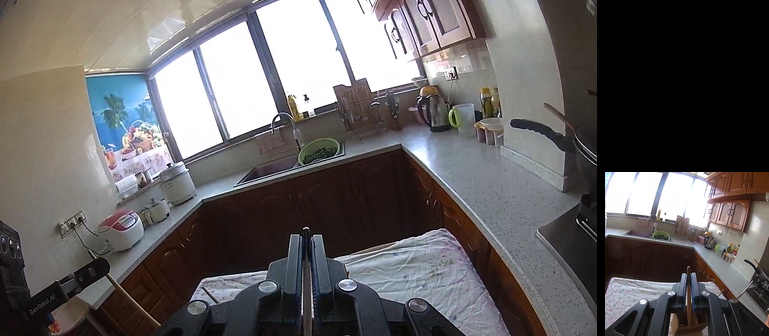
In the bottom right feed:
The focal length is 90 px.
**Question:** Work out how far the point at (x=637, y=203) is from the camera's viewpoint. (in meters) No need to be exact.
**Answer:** 1.58 meters

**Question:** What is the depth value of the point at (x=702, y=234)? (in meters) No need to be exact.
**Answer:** 1.92 meters

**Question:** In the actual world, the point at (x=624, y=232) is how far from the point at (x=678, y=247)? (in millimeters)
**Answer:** 987 millimeters

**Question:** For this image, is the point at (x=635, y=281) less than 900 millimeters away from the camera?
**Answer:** yes

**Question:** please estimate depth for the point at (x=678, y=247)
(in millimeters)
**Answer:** 1416 millimeters

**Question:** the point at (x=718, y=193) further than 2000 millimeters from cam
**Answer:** no

